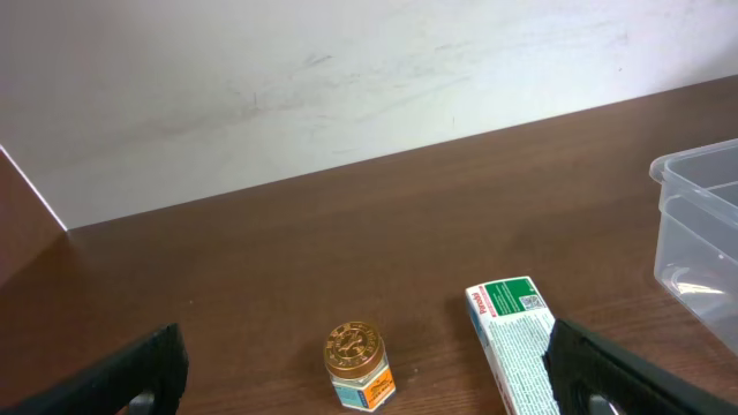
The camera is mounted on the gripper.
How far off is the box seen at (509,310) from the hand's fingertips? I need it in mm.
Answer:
202 mm
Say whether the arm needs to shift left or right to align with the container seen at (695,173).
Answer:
Right
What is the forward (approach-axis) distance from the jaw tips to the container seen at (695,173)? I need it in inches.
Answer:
6.8 in
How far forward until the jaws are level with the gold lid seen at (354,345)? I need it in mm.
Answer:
107 mm
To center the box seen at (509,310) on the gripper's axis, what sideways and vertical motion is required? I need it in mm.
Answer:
100 mm right and 110 mm down
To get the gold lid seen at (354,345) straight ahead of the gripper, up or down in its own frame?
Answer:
Down
